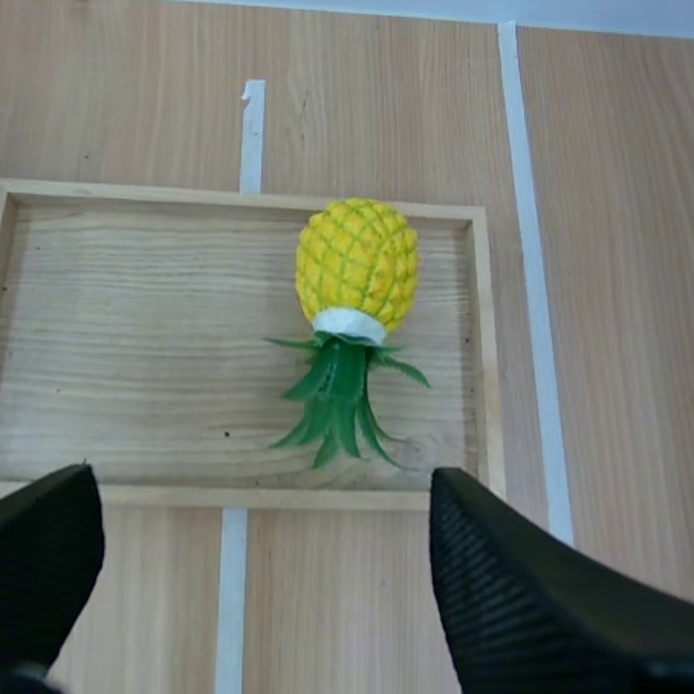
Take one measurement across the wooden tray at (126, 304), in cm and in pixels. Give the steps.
Physical size: about 15.8 cm
Edge pixels: (217, 504), (227, 193)
Size in pixels = sqrt((227 - 217)^2 + (504 - 193)^2) = 311 px
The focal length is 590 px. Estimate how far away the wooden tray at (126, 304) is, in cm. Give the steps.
Distance from the camera = focal length * physical size / size in pixels = 590 * 15.8 / 311 = 30.0 cm
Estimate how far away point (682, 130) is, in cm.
38.0
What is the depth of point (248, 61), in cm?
36.6
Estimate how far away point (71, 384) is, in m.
0.292
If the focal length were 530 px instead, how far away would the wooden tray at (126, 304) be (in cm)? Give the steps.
Distance from the camera = focal length * physical size / size in pixels = 530 * 15.8 / 311 = 26.9 cm
